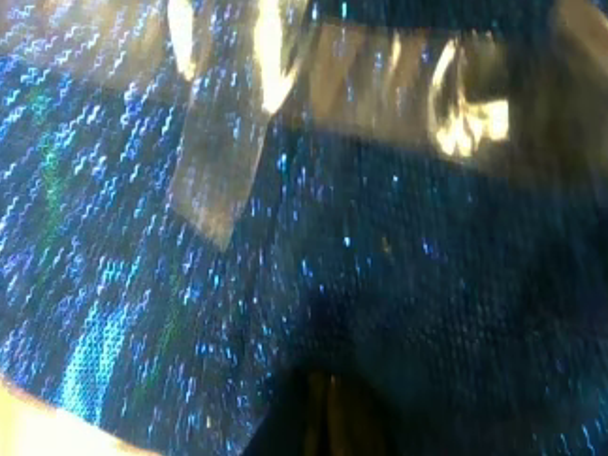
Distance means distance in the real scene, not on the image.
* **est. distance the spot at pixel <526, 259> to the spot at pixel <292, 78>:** 4.8 centimeters
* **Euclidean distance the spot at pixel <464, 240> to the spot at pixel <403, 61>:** 3.1 centimeters
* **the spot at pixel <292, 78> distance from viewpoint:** 10.2 centimeters
